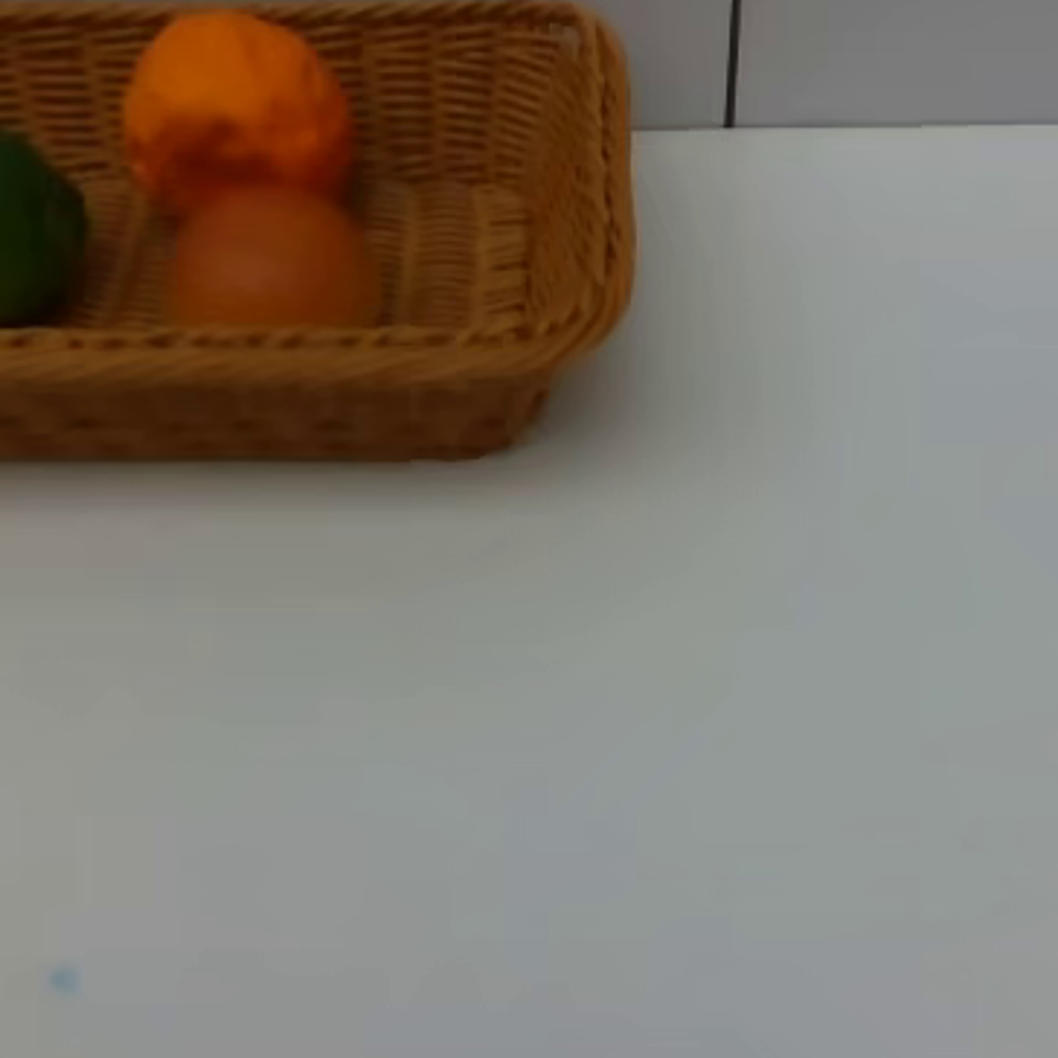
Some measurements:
| Euclidean distance the tan basket located at (x=495, y=193) to the orange located at (x=236, y=103) | 11.1cm. |
| grip width for the orange located at (x=236, y=103) | 7.3cm. |
